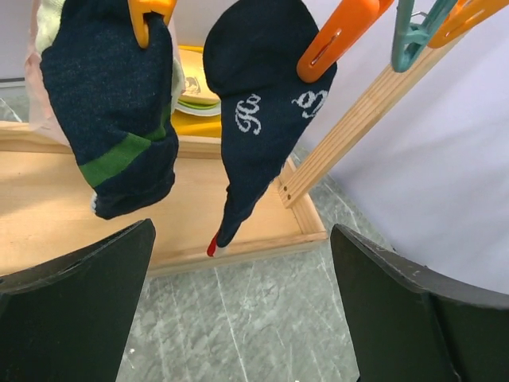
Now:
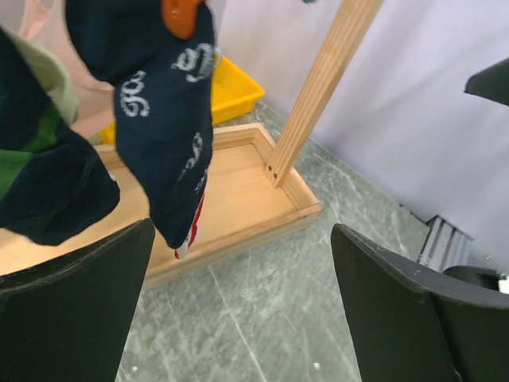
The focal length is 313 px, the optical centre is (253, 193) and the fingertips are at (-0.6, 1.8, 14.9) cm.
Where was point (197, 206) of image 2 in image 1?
[249, 213]
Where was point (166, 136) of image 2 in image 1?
[268, 154]
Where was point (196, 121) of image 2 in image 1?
[292, 147]
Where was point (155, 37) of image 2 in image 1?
[280, 73]
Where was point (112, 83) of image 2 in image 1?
[220, 97]
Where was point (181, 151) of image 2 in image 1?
[274, 169]
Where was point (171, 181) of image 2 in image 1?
[257, 191]
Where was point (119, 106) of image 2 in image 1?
[233, 119]
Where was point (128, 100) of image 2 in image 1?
[243, 117]
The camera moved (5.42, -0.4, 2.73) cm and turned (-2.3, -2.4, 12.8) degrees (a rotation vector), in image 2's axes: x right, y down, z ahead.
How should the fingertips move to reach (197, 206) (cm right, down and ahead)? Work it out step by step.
Same point in image 1: (249, 213)
Lens distortion: small
Without the rotation = (249, 213) rotated by (2.3, 2.4, -12.8) degrees = (265, 199)
Disparity in x = 265 - 197 = 68 px
Pixels from centre = 265 - 253 = 12 px
Depth = (focal length * move right - pixels from centre * move ahead) / disparity = (313 * 5.42 - 12 * 2.73) / 68 = (1696.46 - 32.76) / 68 = 1663.7 / 68 = 24.5 cm
Right of the camera = (x - centre x) * depth / focal length = (197 - 253) * 24.5 / 313 = -4.4 cm
Down from the camera = (y - centre y) * depth / focal length = (206 - 193) * 24.5 / 313 = 1.0 cm
From the fingertips = (right, down, depth) - fingertips = (-4.4, 1.0, 24.5) - (-0.6, 1.8, 14.9) = (-3.8, -0.8, 9.6) cm
Between the fingers? no
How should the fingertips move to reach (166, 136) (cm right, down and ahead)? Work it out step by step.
Same point in image 1: (268, 154)
Lens distortion: small
Without the rotation = (268, 154) rotated by (2.3, 2.4, -12.8) degrees = (271, 137)
Disparity in x = 271 - 166 = 105 px
Pixels from centre = 271 - 253 = 18 px
Depth = (focal length * move right - pixels from centre * move ahead) / disparity = (313 * 5.42 - 18 * 2.73) / 105 = (1696.46 - 49.14) / 105 = 1647.32 / 105 = 15.7 cm
Right of the camera = (x - centre x) * depth / focal length = (166 - 253) * 15.7 / 313 = -4.4 cm
Down from the camera = (y - centre y) * depth / focal length = (136 - 193) * 15.7 / 313 = -2.9 cm
From the fingertips = (right, down, depth) - fingertips = (-4.4, -2.9, 15.7) - (-0.6, 1.8, 14.9) = (-3.8, -4.7, 0.8) cm
Between the fingers? no
